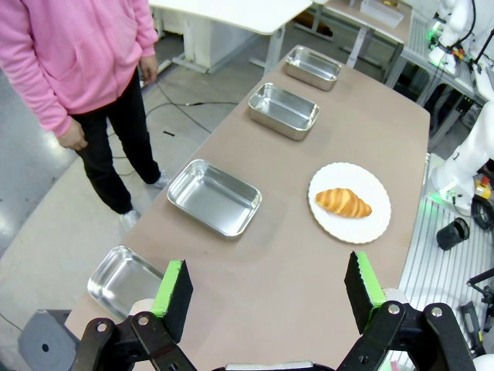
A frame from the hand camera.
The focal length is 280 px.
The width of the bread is 6.6 cm.
